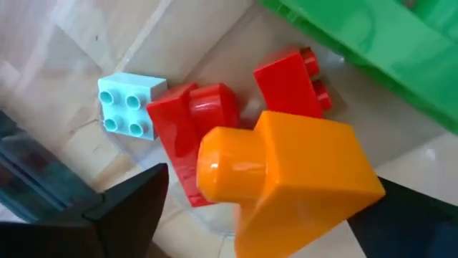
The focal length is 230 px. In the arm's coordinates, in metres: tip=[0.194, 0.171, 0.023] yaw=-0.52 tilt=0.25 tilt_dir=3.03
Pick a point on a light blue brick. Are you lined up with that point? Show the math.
Light blue brick: at (129, 104)
Where the gripper would land: (261, 136)
Gap right in the image ≈ -0.069 m
Gap up in the image ≈ 0.024 m
Image right, in the arm's axes = (cos(yaw), sin(yaw)) = (cos(-0.52), sin(-0.52)) = (0.868, -0.497)
Image up, in the arm's axes = (-sin(yaw), cos(yaw)) = (0.497, 0.868)
Move = gap right × image right + gap up × image up = -0.069 × (0.868, -0.497) + 0.024 × (0.497, 0.868) = (-0.048, 0.055) m
Target = tip + move = (0.194, 0.171) + (-0.048, 0.055) = (0.146, 0.226) m
Length of the move = √((-0.048)² + 0.055²) = 0.073 m
Lined up (within 0.02 m)? 0.073 ≥ 0.02, so no
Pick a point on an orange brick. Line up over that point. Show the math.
Orange brick: at (323, 193)
Where the gripper would land: (261, 136)
Gap right in the image ≈ 0.025 m
Gap up in the image ≈ 0.018 m, after correcting for the viewing angle (in raw pixels, the point is below the landing spot)
Image right, in the arm's axes = (cos(yaw), sin(yaw)) = (cos(-0.52), sin(-0.52)) = (0.868, -0.497)
Image up, in the arm's axes = (-sin(yaw), cos(yaw)) = (0.497, 0.868)
Move = gap right × image right + gap up × image up = 0.025 × (0.868, -0.497) + 0.018 × (0.497, 0.868) = (0.031, 0.003) m
Target = tip + move = (0.194, 0.171) + (0.031, 0.003) = (0.225, 0.174) m
Length of the move = √(0.031² + 0.003²) = 0.031 m
Lined up to begin with (within 0.02 m)? 0.031 ≥ 0.02, so no
